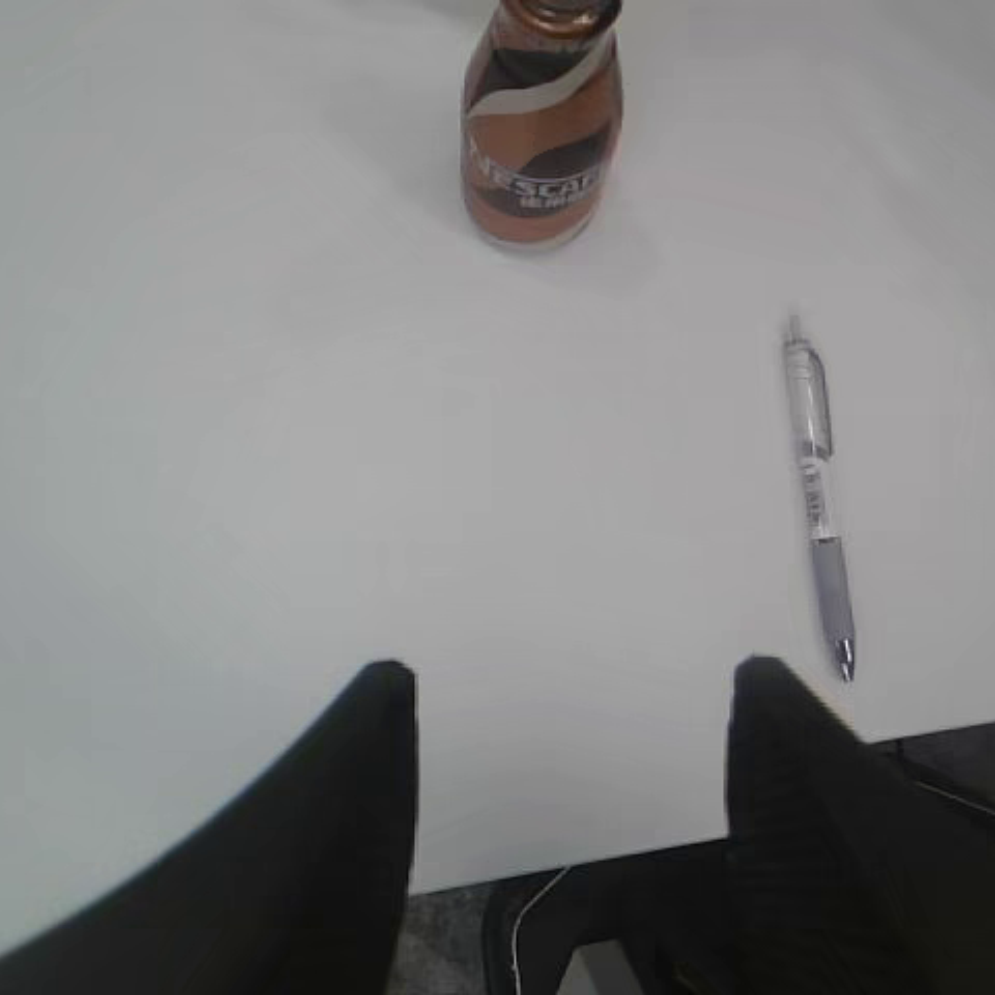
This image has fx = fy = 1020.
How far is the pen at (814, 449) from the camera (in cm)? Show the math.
Physical span ≈ 14.9 cm
Edge pixels: (798, 319), (843, 679)
Span in pixels = sqrt((843 - 798)^2 + (679 - 319)^2) = 363 px
Depth = focal length * physical span / span in pixels = 1020 * 14.9 / 363 = 41.9 cm
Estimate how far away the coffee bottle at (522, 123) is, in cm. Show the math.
Physical span ≈ 5.4 cm
Edge pixels: (463, 123), (620, 123)
Span in pixels = 620 - 463 = 157 px
Depth = focal length * physical span / span in pixels = 1020 * 5.4 / 157 = 35.1 cm
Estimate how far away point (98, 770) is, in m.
0.364
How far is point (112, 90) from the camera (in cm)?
42.2
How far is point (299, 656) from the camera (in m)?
0.380
